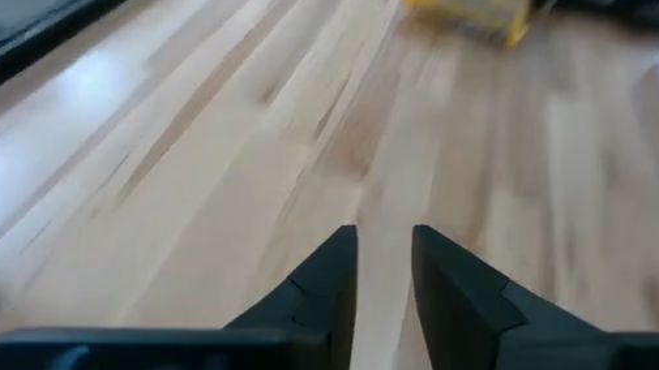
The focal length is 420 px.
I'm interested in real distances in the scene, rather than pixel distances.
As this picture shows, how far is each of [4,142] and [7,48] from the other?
92mm

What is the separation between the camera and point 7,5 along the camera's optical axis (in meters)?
1.99

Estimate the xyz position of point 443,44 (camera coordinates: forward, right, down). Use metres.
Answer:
(0.424, 0.117, -0.144)

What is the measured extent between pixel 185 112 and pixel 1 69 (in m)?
0.14

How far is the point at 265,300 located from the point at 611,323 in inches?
10.01

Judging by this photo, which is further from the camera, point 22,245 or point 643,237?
point 643,237

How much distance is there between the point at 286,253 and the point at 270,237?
1.4 centimetres

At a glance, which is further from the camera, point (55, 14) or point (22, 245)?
point (55, 14)

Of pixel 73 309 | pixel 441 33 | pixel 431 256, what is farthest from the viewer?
pixel 441 33

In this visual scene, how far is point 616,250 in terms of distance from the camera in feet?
0.90

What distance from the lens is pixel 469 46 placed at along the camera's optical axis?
428mm

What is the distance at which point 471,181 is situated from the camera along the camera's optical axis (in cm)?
30.4

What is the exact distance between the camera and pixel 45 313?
21.5 centimetres

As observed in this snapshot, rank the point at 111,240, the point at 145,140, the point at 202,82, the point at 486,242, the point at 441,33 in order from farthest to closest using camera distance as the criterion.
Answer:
1. the point at 441,33
2. the point at 202,82
3. the point at 145,140
4. the point at 486,242
5. the point at 111,240

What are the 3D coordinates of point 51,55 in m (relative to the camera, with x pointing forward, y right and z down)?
(0.347, -0.224, -0.105)

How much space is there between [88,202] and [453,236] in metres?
0.23

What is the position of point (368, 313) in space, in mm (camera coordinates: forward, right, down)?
(231, 22, 70)

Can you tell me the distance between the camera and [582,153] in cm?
33.7

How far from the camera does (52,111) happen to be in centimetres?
30.7

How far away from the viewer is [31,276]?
22.7cm

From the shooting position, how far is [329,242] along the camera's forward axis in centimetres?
9.3

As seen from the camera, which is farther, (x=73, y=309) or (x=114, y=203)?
(x=114, y=203)

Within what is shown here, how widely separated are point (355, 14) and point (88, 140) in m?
0.29
